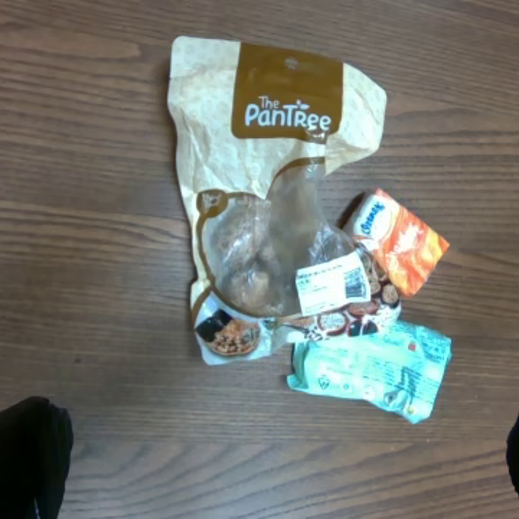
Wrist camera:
Prompt: If the gripper's fingertips can travel only 0.5 m, is the teal wrapper out of reach? Return JSON.
Response: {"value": false}

Prompt: The white barcode label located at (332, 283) vs. the orange packet: which is farther from the gripper fingertips? Return JSON.
Response: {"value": "orange packet"}

